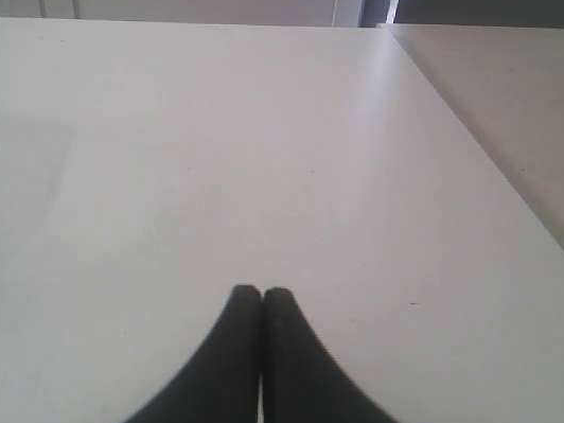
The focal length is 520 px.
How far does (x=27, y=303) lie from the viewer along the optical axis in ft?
1.031

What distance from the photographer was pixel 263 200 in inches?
15.95

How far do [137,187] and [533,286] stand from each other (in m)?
0.291

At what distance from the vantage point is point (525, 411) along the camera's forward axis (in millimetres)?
280

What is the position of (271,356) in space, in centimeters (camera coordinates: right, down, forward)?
(-0.2, 2.8, 10.1)

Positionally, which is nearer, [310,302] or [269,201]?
[310,302]

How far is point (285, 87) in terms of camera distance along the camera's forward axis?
22.02 inches

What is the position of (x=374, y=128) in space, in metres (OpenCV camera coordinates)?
(0.089, -0.079, 0.500)

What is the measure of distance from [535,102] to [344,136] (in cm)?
24.3

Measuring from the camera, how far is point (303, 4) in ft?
2.813

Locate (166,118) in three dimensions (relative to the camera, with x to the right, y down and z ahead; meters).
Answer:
(-0.110, -0.089, 0.492)

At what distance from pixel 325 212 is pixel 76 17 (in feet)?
2.122

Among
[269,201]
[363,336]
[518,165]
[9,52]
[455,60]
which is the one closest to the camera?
[363,336]

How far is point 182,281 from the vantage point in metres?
0.336

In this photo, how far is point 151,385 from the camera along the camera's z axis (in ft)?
0.915

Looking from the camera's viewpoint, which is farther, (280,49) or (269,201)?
(280,49)

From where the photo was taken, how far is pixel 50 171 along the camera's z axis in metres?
0.415

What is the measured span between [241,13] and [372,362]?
0.701m

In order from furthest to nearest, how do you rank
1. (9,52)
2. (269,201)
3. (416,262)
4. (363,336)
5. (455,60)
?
1. (455,60)
2. (9,52)
3. (269,201)
4. (416,262)
5. (363,336)

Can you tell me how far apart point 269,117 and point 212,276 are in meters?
0.215

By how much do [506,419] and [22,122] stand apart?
43.9cm

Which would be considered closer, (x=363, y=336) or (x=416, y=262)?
(x=363, y=336)

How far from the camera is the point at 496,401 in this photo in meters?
0.284
